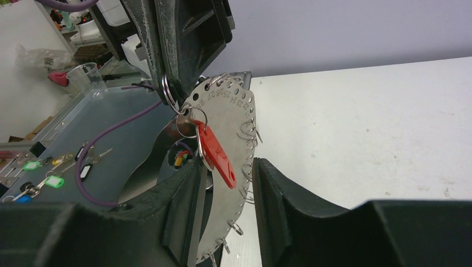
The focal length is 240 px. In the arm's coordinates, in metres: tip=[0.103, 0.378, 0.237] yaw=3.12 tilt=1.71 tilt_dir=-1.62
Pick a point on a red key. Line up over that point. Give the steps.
Red key: pixel (212, 147)
Going straight down, the gripper lands at: (229, 162)
Error right in the image ≈ -0.006 m
Error up in the image ≈ -0.004 m
Image right, in the arm's axes = (cos(yaw), sin(yaw)) = (cos(3.12), sin(3.12)) = (-1.000, 0.022)
Image up, in the arm's axes = (-sin(yaw), cos(yaw)) = (-0.022, -1.000)
Move = error right × image right + error up × image up = -0.006 × (-1.000, 0.022) + (-0.004) × (-0.022, -1.000) = (0.006, 0.004) m
New position = tip + move = (0.103, 0.378) + (0.006, 0.004) = (0.109, 0.382) m
Length of the move = √(0.006² + 0.004²) = 0.007 m
Lined up before moving (within 0.02 m)? 0.007 < 0.02, so yes
